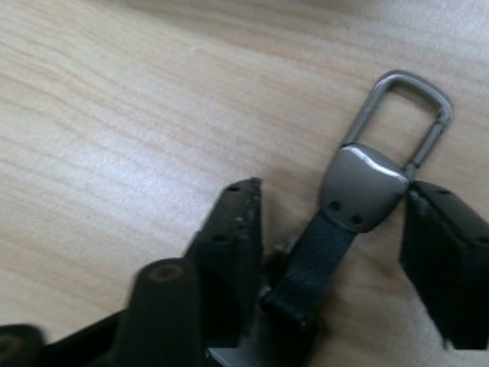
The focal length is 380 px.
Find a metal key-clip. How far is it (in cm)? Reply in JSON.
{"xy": [366, 181], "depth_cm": 8.7}
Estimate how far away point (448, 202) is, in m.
0.081
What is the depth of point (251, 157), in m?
0.108
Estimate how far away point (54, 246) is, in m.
0.118
